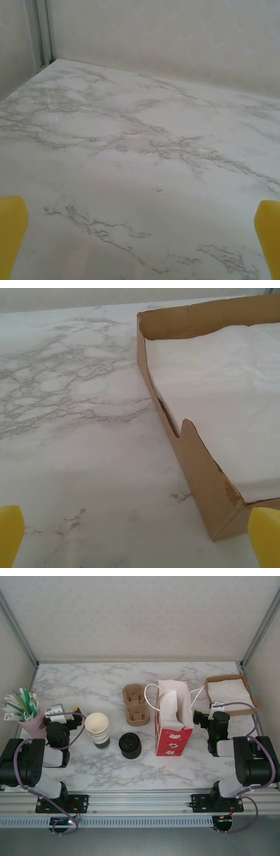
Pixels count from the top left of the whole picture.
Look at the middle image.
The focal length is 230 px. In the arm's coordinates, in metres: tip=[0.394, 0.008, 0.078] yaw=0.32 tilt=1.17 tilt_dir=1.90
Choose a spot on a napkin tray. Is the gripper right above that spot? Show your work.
Napkin tray: at (199, 469)
Going straight down, the gripper lands at: (139, 558)
Offset right in the image ≈ 0.037 m
Offset up in the image ≈ 0.041 m
Image right, in the arm's axes = (cos(yaw), sin(yaw)) = (cos(0.32), sin(0.32)) = (0.949, 0.315)
Image up, in the arm's axes = (-sin(yaw), cos(yaw)) = (-0.315, 0.949)
Move = offset right × image right + offset up × image up = 0.037 × (0.949, 0.315) + 0.041 × (-0.315, 0.949) = (0.022, 0.051) m
New position = tip + move = (0.394, 0.008) + (0.022, 0.051) = (0.416, 0.059) m
Distance to move = √(0.022² + 0.051²) = 0.056 m
Lined up (within 0.02 m)? 0.056 ≥ 0.02, so no
